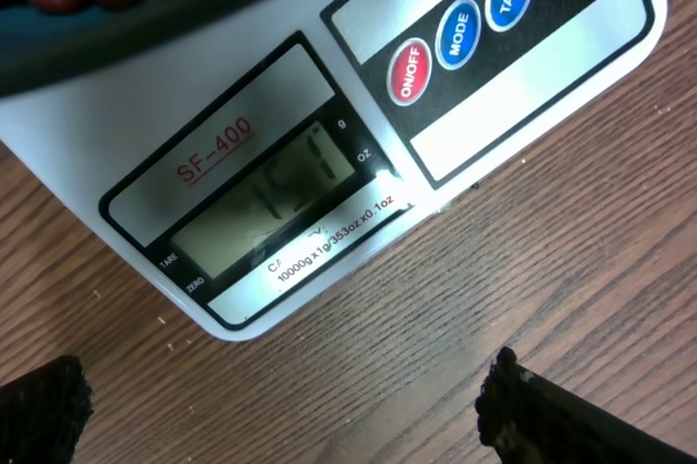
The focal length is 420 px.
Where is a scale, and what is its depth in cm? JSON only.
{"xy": [253, 152], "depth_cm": 10.8}
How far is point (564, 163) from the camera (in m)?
0.132
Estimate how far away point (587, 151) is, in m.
0.131
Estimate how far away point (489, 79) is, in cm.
10.7
